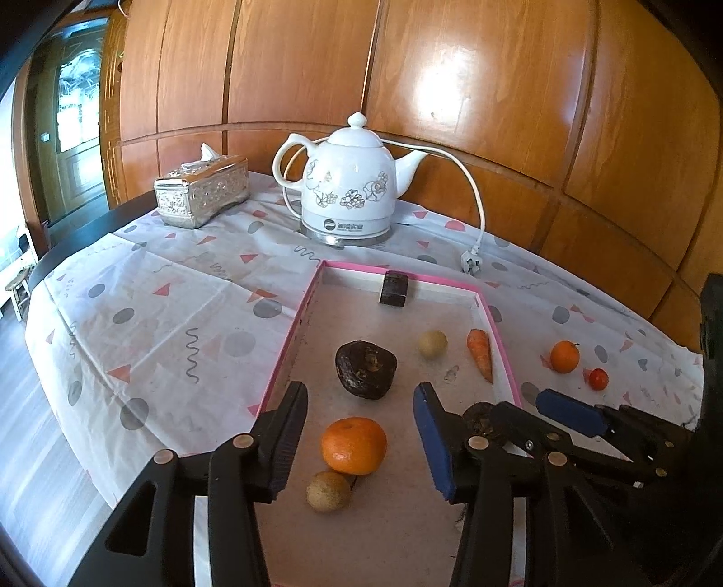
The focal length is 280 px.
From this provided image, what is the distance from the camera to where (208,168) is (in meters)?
0.384

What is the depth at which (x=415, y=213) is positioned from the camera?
18.16 inches

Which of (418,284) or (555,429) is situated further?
(418,284)

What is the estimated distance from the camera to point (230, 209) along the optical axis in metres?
0.456

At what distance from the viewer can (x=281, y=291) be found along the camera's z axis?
29.5 cm

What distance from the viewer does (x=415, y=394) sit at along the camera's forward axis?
0.372ft

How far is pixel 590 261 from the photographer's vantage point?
1.294 feet

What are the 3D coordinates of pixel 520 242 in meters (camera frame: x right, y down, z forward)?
(0.305, -0.136, 0.447)

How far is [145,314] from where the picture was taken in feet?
0.790

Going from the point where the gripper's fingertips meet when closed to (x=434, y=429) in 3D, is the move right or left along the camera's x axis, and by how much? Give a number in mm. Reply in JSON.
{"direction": "right", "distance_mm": 26}

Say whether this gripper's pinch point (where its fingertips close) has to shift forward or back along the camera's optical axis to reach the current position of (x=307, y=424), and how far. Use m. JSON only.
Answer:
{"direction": "forward", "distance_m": 0.052}

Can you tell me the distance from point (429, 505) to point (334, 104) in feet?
1.994

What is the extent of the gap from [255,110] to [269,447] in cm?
67.6

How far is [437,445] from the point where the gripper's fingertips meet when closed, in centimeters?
5.7

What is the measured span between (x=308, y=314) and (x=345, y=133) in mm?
263

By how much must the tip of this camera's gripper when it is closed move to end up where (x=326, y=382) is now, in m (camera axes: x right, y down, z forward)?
(-0.025, 0.018, 0.082)

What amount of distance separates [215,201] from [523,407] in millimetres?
540

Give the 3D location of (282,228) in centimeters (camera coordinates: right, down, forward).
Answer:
(-11.9, -13.4, 40.6)

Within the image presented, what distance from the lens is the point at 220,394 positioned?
0.626 feet

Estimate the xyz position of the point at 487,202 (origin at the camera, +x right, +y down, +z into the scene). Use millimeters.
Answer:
(232, -203, 432)

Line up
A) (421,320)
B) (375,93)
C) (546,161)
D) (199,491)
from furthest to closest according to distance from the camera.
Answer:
(375,93) > (546,161) > (421,320) > (199,491)

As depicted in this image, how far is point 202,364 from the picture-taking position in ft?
0.683

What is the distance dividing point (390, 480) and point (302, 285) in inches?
8.63

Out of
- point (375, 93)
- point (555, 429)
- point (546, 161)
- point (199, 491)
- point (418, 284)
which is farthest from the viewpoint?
point (375, 93)

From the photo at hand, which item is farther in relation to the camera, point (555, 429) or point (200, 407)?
point (200, 407)

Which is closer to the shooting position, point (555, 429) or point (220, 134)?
point (555, 429)

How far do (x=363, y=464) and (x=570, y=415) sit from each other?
0.433ft
